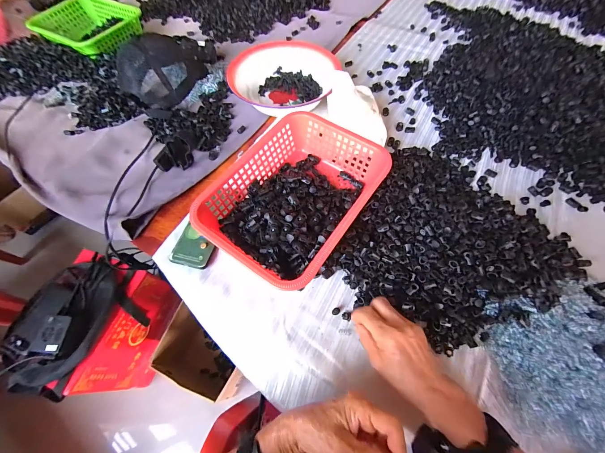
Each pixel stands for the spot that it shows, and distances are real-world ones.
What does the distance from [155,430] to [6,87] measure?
8.152 feet

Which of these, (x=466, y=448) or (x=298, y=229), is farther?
(x=298, y=229)

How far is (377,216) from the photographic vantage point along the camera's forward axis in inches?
17.45

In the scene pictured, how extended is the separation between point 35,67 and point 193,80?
0.450 metres

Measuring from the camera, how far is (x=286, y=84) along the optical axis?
2.126 ft

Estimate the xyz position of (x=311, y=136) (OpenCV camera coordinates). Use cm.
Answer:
(1.7, -17.6, 51.3)

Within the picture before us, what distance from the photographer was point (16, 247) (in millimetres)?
979

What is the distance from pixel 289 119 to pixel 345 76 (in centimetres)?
19.9

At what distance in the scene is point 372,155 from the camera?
1.518ft

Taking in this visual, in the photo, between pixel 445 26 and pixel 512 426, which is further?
pixel 445 26

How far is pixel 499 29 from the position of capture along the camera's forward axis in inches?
27.09

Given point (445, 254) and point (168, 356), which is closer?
point (445, 254)

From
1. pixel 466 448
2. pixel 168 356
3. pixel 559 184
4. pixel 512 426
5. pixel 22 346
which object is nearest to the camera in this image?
pixel 466 448

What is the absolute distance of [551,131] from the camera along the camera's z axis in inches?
19.60

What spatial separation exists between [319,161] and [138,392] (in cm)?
244.1

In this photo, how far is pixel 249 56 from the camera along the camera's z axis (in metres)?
0.615

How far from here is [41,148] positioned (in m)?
0.586

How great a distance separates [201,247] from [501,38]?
2.890 feet

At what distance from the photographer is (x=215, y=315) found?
43.4 centimetres

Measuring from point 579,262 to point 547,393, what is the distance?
8.29 inches

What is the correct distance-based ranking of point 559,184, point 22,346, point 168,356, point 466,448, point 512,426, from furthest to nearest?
point 168,356, point 22,346, point 559,184, point 512,426, point 466,448

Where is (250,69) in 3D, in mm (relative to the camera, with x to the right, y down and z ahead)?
(-125, -377, 628)

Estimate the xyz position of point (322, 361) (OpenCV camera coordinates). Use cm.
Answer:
(2.8, 19.1, 37.1)
